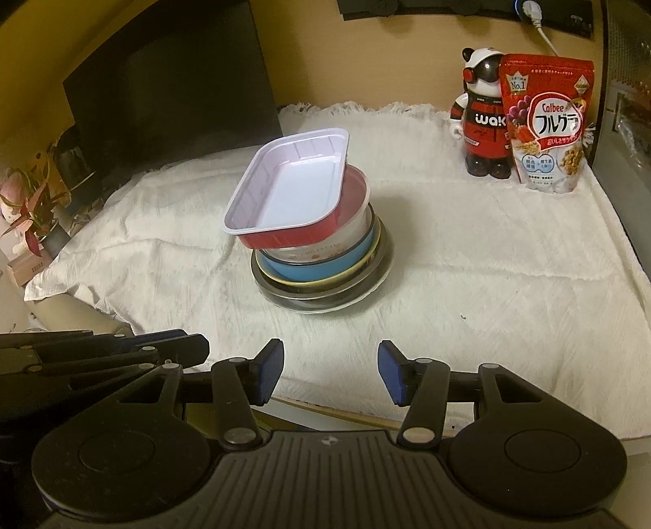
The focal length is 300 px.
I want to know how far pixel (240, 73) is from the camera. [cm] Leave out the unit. 45.7
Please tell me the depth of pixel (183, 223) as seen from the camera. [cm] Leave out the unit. 55.5
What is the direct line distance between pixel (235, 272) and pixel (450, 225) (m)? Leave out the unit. 0.348
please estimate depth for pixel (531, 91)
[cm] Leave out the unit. 34.3
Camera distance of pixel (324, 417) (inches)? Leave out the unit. 12.0
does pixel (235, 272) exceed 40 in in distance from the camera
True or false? false
